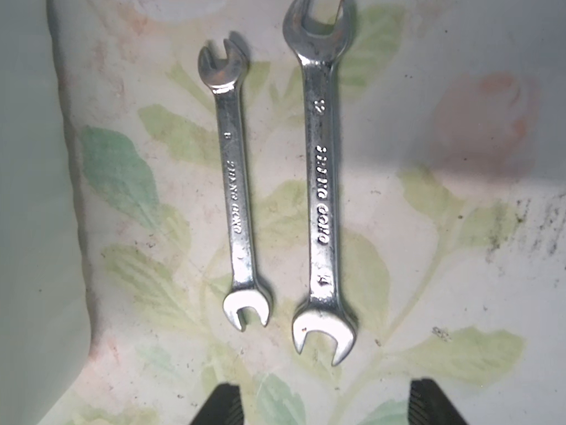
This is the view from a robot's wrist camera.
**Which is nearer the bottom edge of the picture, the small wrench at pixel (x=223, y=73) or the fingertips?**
The fingertips

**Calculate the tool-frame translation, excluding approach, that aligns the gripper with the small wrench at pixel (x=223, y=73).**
Left by 3.8 cm; up by 5.5 cm

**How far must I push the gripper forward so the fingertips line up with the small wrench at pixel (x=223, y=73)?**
9.5 cm

